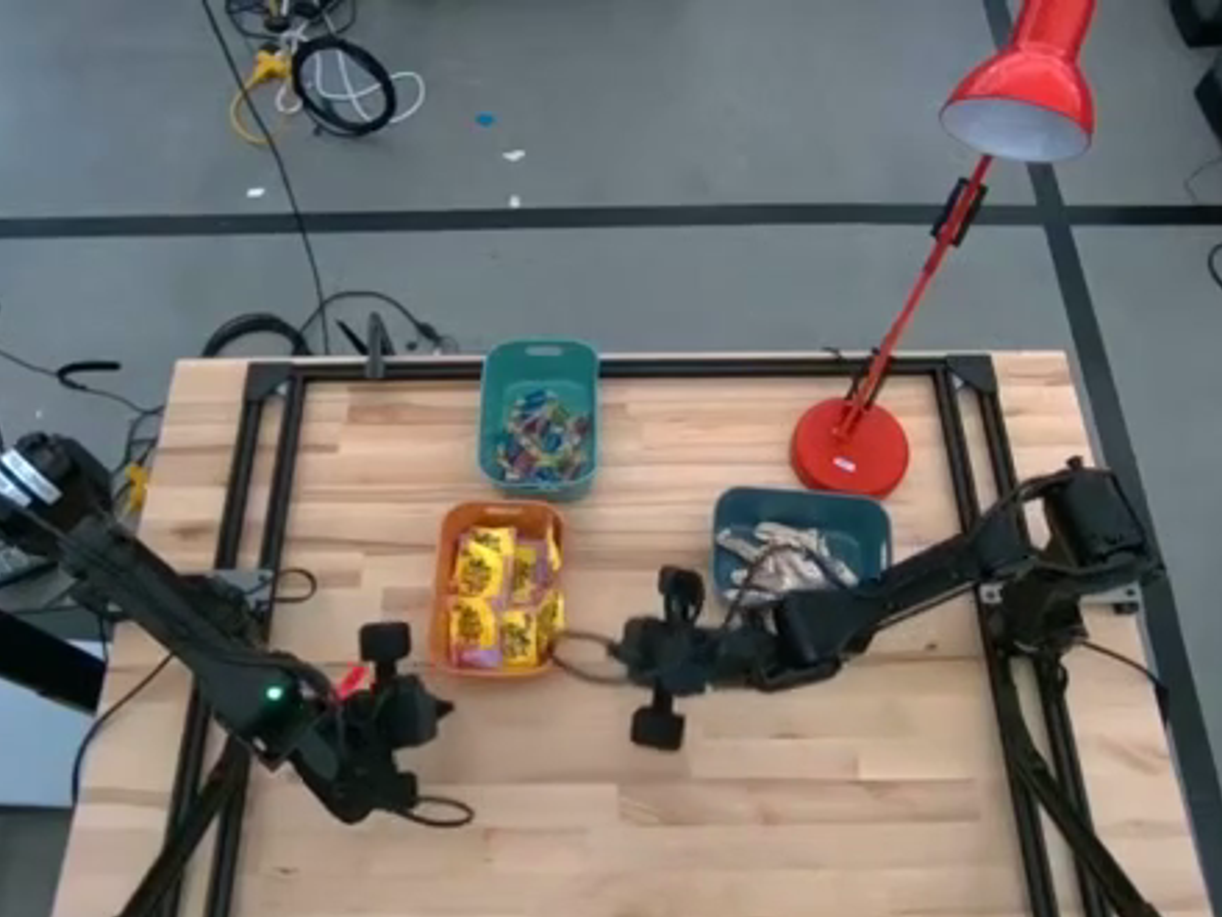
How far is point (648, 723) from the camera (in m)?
0.868
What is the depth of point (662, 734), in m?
0.871
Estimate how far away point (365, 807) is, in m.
0.778
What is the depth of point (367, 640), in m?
0.903
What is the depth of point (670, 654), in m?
0.787
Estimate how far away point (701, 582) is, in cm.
93.6
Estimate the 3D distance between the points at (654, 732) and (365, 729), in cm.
27.8
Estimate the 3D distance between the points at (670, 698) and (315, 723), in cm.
34.0
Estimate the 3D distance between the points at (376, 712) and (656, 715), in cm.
27.0
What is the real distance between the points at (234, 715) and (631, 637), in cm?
35.5
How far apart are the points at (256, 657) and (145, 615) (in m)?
0.093
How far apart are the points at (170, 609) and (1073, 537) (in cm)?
71.7
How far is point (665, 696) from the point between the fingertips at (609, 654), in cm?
9.8
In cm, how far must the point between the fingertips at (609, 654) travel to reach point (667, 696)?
10.1
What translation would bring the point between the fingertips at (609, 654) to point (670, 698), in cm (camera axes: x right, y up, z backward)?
6.2, -3.2, 7.6
